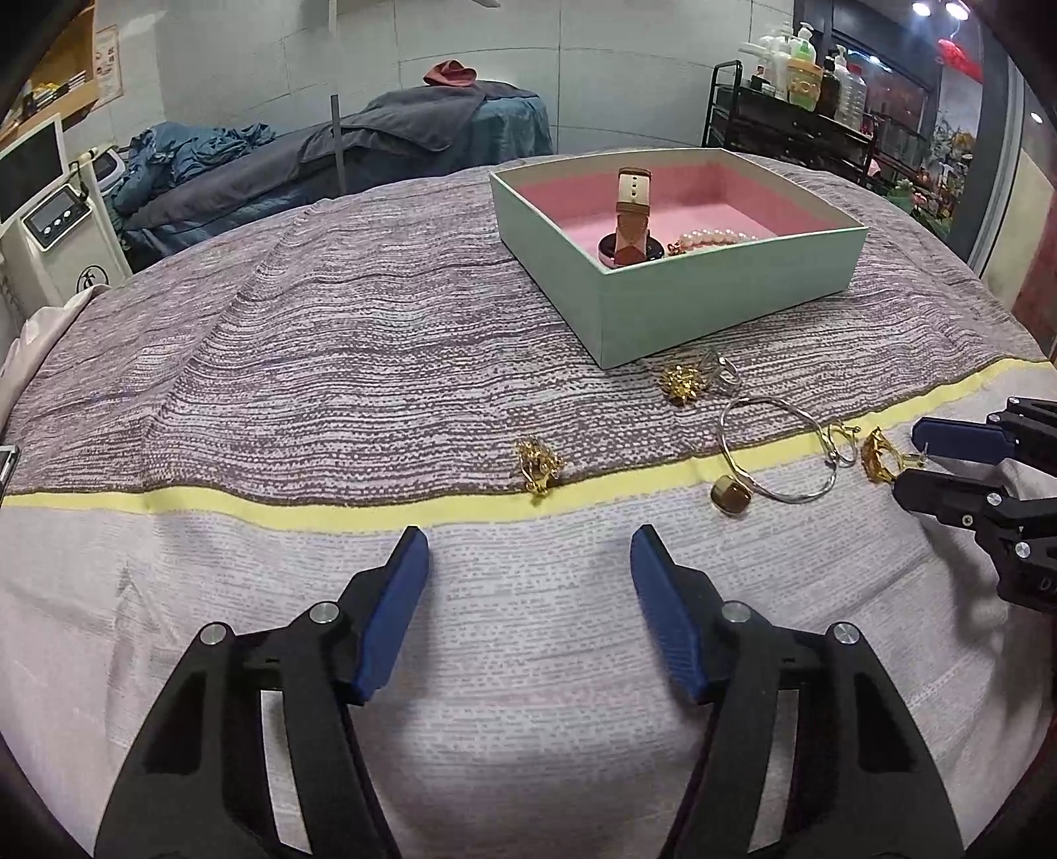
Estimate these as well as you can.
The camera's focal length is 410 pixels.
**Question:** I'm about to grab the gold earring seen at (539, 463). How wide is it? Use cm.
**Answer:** Close to 1.8 centimetres.

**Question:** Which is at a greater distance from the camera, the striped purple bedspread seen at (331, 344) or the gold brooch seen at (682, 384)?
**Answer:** The farther one is the striped purple bedspread.

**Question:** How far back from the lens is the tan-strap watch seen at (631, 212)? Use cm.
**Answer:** Close to 18.1 centimetres.

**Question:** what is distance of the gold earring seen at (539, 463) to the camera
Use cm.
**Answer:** It's about 14.3 centimetres away.

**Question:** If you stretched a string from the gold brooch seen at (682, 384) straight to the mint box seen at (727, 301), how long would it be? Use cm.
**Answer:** About 5.0 centimetres apart.

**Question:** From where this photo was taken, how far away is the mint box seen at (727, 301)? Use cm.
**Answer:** About 16.5 centimetres from the camera.

